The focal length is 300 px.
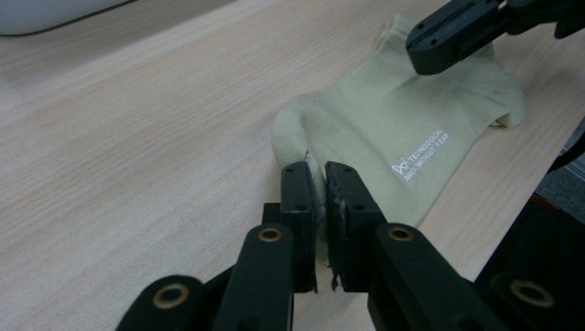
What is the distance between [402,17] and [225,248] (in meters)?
0.185

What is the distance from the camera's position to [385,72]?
7.12 inches

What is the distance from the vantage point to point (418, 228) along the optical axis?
12.7 cm

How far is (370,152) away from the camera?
0.469ft

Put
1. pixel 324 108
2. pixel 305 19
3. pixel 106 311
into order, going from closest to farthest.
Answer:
pixel 106 311 < pixel 324 108 < pixel 305 19

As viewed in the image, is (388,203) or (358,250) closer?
(358,250)

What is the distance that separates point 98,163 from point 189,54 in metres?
0.077

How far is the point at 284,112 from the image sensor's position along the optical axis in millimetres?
138

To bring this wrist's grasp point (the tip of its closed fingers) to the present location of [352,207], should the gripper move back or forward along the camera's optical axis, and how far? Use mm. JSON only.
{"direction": "back", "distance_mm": 37}

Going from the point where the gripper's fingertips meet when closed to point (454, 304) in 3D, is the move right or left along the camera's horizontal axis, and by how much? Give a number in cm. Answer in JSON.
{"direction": "right", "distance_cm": 1.7}

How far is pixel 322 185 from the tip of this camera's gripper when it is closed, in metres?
0.003

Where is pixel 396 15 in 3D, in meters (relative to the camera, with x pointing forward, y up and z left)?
(0.201, 0.101, -0.070)

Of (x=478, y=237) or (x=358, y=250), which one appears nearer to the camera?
(x=358, y=250)

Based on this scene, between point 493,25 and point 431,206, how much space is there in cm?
8.9

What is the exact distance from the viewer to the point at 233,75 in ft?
0.544

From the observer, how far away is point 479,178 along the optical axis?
6.20 inches

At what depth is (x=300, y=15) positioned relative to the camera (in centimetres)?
19.9

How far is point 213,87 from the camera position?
0.523 feet

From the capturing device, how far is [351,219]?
7.4 cm

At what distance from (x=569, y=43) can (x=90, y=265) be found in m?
0.340

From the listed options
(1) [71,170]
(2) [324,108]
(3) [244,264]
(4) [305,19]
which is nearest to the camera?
(3) [244,264]

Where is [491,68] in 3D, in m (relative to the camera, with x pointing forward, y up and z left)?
(0.193, 0.064, -0.130)

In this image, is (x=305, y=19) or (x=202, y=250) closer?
(x=202, y=250)

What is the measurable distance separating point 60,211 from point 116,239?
0.085 feet

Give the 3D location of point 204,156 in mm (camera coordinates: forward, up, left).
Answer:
(139, 4, 41)

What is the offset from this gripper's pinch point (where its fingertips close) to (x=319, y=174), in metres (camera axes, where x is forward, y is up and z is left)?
(0.002, 0.004, -0.001)

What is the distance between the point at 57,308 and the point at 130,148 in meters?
0.067
